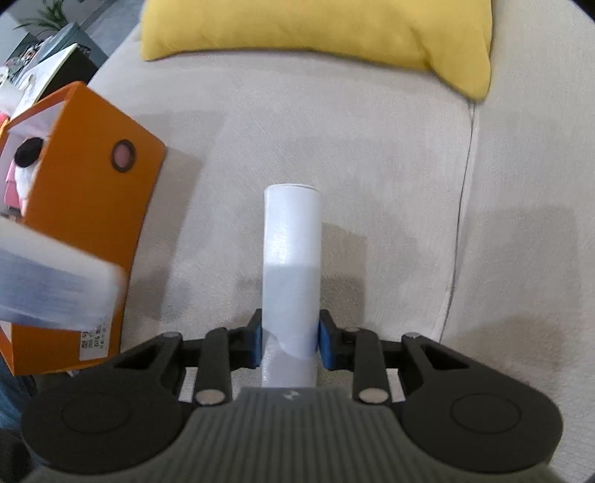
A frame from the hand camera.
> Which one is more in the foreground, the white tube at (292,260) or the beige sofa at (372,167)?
The white tube.
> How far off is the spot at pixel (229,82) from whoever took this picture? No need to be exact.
26 centimetres.
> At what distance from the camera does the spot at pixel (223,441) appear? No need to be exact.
4 centimetres.
